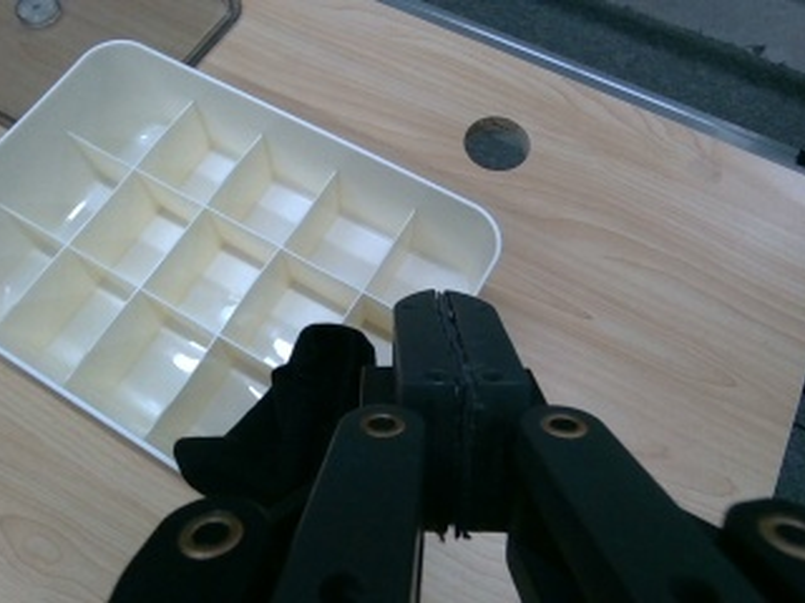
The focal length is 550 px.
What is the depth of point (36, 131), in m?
0.34
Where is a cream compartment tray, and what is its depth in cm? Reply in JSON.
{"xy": [167, 224], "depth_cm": 38.6}
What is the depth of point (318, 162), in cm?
34.9
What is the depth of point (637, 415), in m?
0.34
